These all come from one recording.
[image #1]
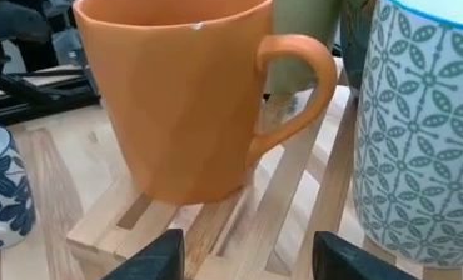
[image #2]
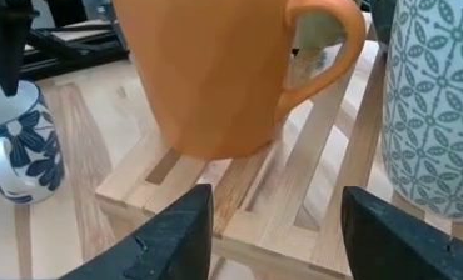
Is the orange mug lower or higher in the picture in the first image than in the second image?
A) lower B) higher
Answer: A
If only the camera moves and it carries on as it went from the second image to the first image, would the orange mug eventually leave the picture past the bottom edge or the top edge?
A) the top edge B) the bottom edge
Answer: B
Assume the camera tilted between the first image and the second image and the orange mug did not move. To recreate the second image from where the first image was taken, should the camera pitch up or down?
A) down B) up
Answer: A
